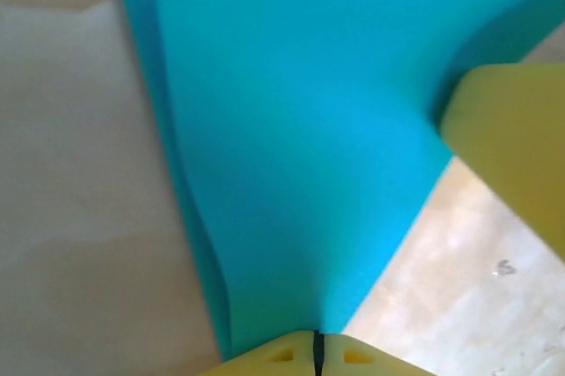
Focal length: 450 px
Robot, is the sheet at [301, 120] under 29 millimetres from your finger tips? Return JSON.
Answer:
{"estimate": false}
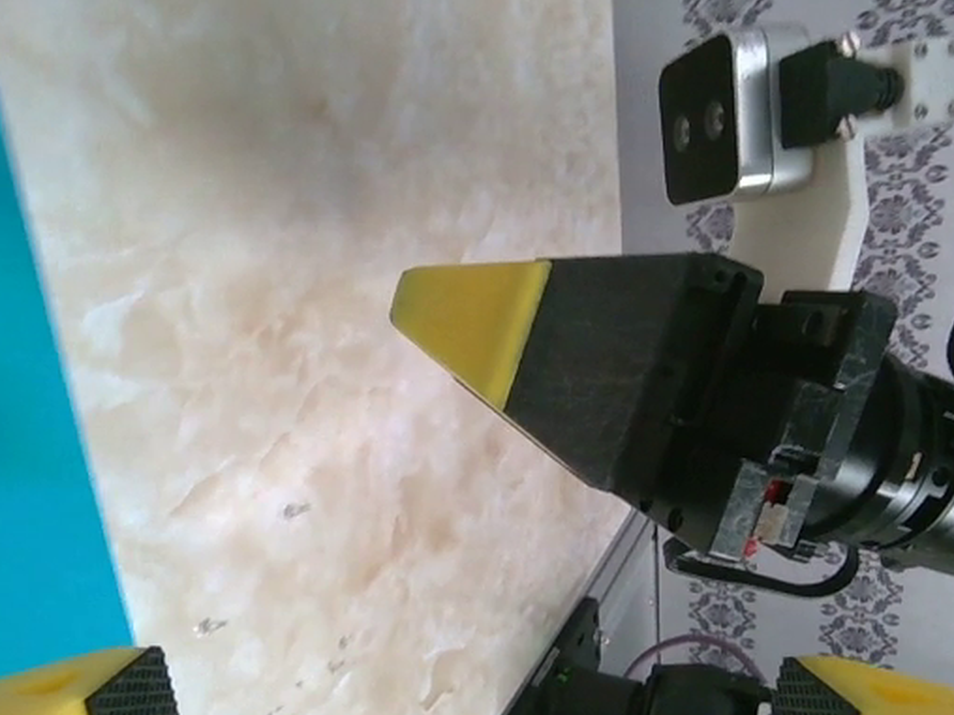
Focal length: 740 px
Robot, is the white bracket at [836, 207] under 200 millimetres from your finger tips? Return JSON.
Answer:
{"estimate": true}
